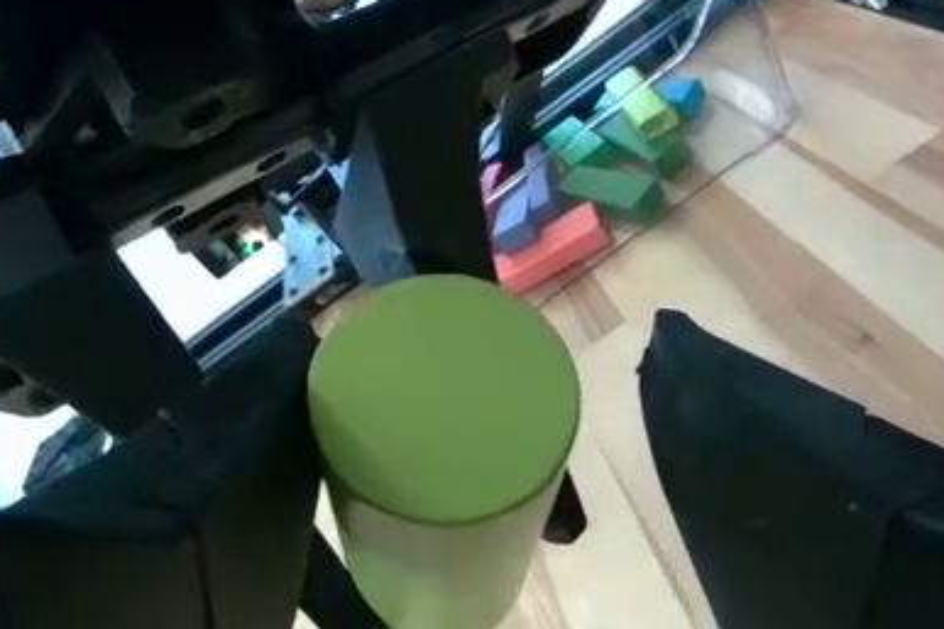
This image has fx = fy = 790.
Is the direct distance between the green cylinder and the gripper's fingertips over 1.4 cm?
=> yes
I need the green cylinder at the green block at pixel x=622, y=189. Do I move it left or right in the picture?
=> right
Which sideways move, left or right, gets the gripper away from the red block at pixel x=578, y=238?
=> left
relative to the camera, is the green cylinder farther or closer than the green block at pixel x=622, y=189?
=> closer
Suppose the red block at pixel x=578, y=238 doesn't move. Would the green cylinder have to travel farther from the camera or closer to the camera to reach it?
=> farther
